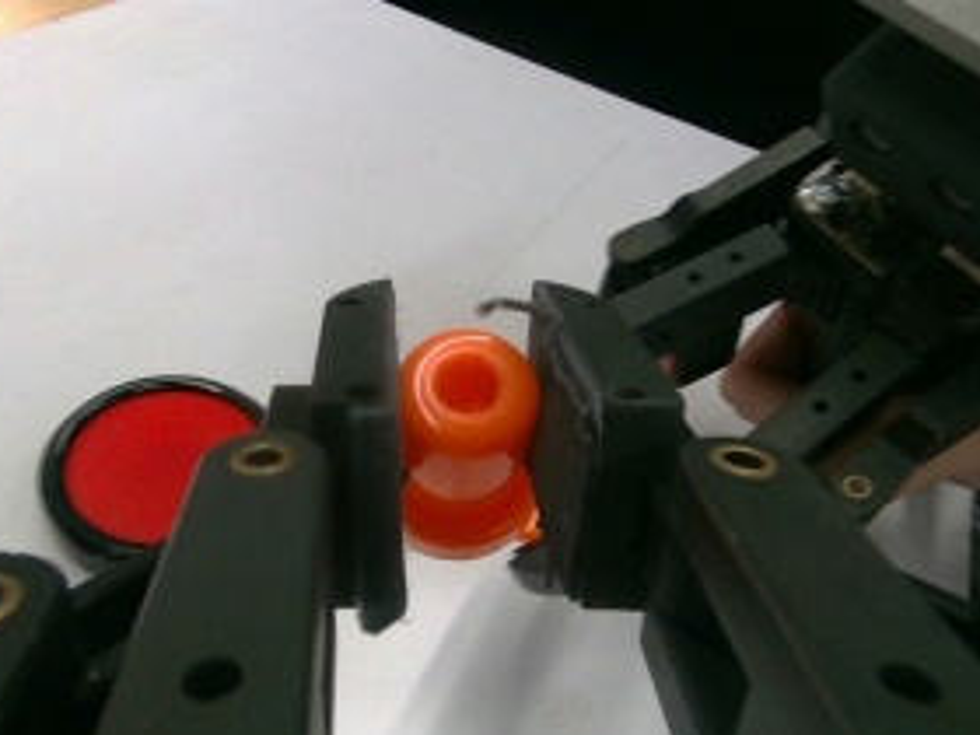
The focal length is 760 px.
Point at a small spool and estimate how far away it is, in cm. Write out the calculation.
Pixel: (467, 379)
Opposite edges: (469, 330), (469, 558)
Span in the image = 558 - 330 = 228 px
Actual span ≈ 3.2 cm
Distance from the camera = focal length · actual span / span in the image = 760 · 3.2 / 228 = 10.7 cm
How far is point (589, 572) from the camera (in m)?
0.09
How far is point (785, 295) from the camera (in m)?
0.18
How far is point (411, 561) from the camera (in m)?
0.22
